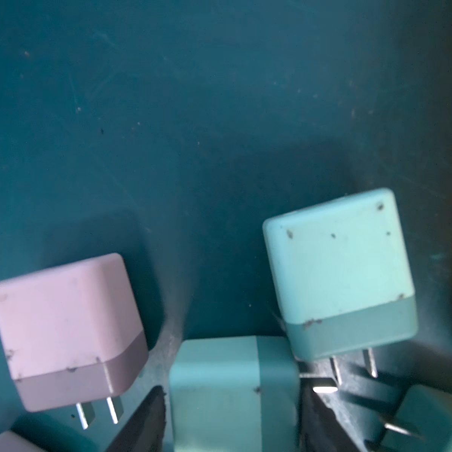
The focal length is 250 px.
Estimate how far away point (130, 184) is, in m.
0.101
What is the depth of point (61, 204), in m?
0.104
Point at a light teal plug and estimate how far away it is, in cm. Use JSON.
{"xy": [234, 377], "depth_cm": 8.2}
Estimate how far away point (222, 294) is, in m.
0.106
